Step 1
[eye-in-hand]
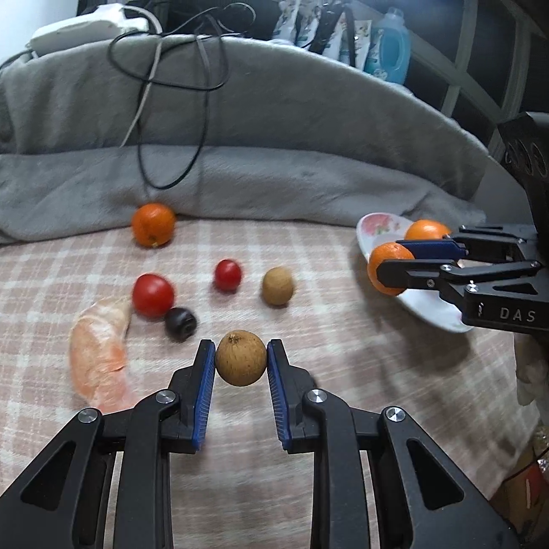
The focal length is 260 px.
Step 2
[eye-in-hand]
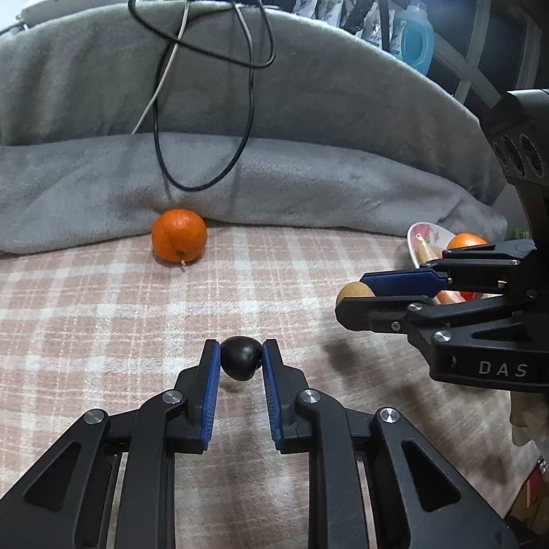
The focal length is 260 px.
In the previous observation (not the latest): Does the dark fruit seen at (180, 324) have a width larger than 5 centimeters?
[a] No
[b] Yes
[a] No
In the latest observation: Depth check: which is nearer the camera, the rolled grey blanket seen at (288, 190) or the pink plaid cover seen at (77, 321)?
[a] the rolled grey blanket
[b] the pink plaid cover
[b] the pink plaid cover
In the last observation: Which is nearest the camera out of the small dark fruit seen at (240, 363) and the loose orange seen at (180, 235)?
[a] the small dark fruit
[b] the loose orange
[a] the small dark fruit
